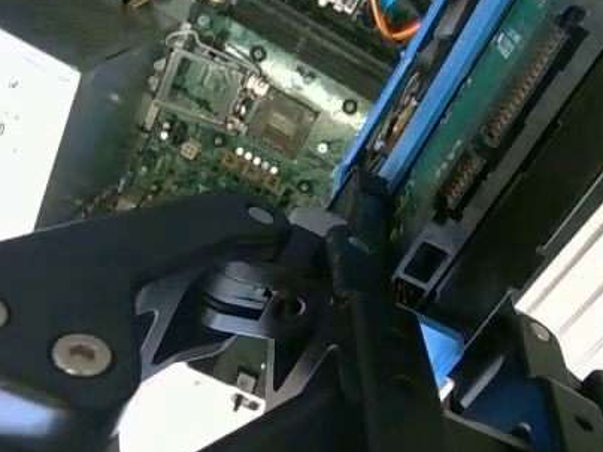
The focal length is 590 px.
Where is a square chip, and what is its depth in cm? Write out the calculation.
Pixel: (282, 121)
Endpoints: (256, 108), (307, 136)
Size in the image = √((307 − 256)² + (136 − 108)²) = 58 px
Actual size ≈ 4.3 cm
Distance from the camera = focal length × actual size ÷ size in the image = 590 × 4.3 ÷ 58 = 43.7 cm
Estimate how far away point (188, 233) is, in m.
0.099
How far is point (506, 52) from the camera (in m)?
0.121
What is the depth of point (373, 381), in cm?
8.3
